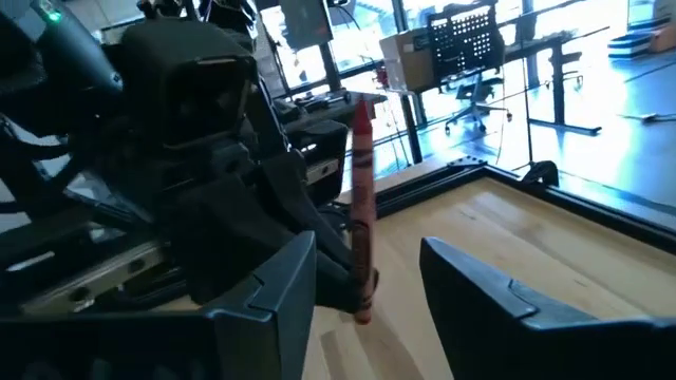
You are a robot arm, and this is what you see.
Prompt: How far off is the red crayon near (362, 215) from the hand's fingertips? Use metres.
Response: 0.013 m

